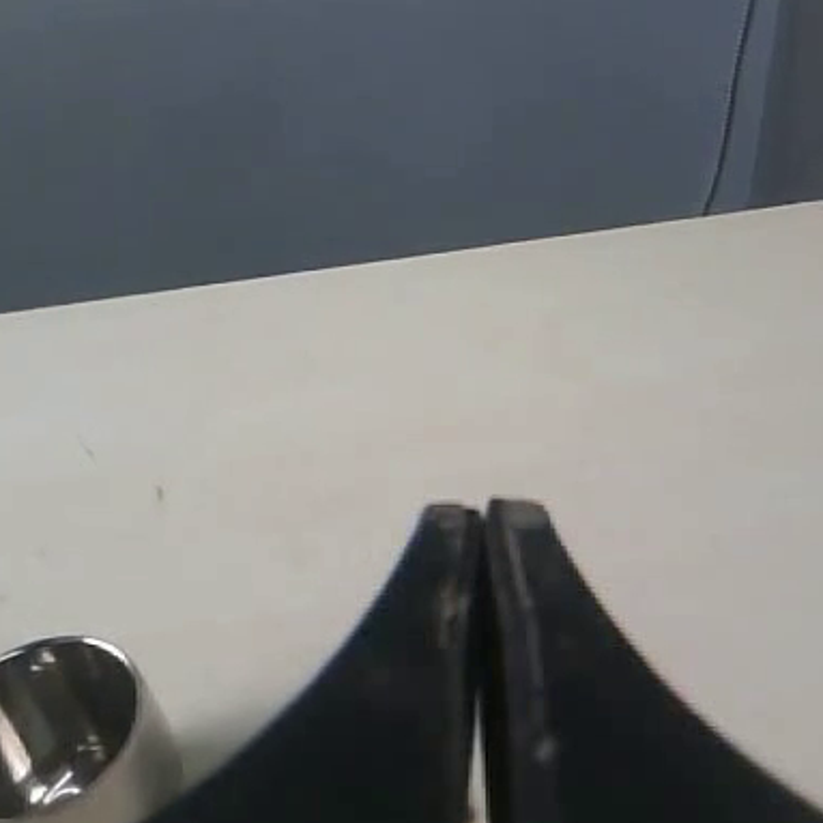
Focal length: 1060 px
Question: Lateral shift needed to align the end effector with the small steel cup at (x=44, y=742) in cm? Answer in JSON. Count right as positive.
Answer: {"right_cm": -15.6}

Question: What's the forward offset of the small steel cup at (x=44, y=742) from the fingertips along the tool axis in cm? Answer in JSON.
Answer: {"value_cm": 20.3}

